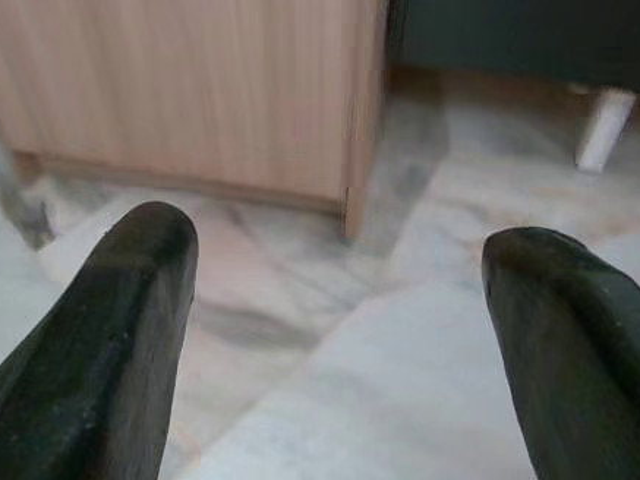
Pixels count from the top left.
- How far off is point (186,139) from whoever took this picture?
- Depth: 81.5 centimeters.
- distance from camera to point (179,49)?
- Estimated at 70.9 centimeters.
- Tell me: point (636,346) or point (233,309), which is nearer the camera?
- Going with point (636,346).
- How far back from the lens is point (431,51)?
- Its depth is about 82.8 centimeters.
